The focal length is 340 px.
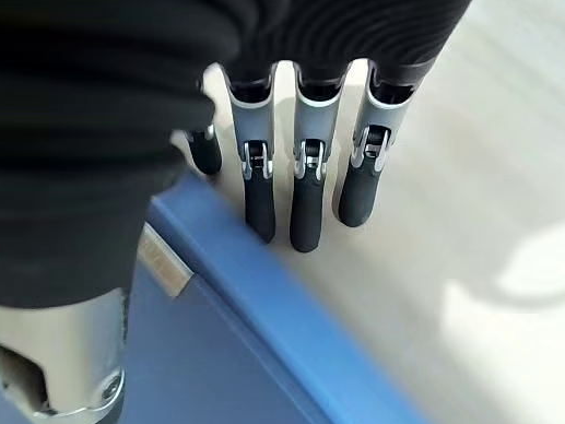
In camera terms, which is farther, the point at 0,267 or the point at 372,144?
the point at 372,144

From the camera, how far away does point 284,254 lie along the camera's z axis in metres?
0.168

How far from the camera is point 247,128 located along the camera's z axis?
130 millimetres

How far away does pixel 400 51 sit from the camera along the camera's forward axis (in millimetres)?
90

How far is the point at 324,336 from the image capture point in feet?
0.404

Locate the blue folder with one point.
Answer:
[238,401]

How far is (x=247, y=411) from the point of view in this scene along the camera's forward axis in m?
0.114

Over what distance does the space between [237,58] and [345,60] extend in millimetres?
28

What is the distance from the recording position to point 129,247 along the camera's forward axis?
0.200ft

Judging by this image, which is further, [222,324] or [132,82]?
[222,324]

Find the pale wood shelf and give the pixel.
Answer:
[478, 214]

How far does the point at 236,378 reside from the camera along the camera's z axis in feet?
0.371

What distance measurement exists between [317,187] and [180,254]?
0.062 meters

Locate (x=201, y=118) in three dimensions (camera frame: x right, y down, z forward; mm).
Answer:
(-15, -17, 63)

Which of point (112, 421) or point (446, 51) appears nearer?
point (112, 421)

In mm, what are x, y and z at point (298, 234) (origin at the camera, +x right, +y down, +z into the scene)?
(7, 10, 157)

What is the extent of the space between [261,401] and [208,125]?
0.303 ft

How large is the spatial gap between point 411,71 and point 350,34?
0.033 meters

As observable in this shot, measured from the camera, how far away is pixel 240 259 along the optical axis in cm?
12.5
